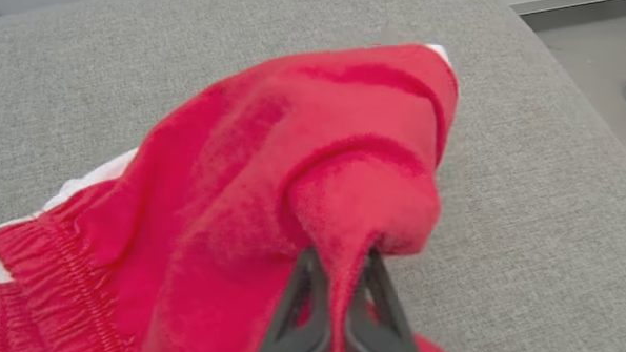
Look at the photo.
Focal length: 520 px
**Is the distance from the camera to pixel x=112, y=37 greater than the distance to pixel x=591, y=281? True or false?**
True.

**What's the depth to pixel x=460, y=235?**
Roughly 7.7 in.

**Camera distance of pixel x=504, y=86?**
Roughly 10.0 in.

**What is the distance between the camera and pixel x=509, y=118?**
Roughly 9.4 in.

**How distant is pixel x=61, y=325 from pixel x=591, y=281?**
Roughly 7.0 in.

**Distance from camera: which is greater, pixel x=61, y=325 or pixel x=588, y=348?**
Pixel x=588, y=348.

